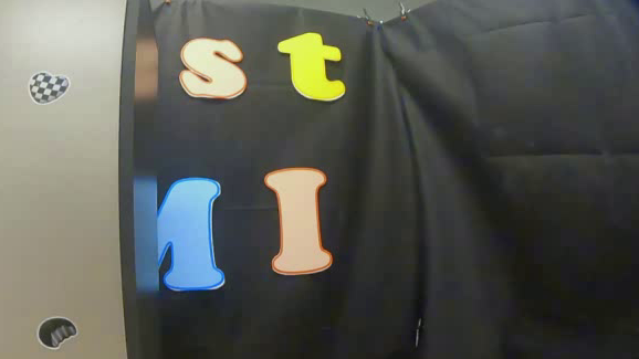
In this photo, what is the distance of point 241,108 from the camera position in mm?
935

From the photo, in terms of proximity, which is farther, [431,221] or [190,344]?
[431,221]

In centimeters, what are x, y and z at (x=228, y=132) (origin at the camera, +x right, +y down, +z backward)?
(-23.2, -14.5, -90.1)

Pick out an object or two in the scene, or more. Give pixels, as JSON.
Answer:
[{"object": "door", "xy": [12, 228]}]

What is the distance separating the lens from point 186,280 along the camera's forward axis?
75.6 cm

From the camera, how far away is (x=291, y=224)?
902 millimetres

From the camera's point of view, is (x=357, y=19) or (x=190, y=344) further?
(x=357, y=19)

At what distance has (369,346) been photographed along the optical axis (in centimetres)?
85.9

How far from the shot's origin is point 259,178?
901 mm

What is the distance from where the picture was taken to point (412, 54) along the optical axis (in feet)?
3.483

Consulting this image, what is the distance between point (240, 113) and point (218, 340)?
2.243 ft

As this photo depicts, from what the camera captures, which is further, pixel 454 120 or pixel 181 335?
pixel 454 120

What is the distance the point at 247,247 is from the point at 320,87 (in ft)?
1.906

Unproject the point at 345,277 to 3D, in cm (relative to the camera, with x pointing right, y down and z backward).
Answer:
(7.9, 28.9, -91.3)

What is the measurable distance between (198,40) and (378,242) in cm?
81.8

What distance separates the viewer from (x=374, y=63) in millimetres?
1117

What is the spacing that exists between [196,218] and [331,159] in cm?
41.2

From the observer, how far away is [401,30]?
1.116 meters
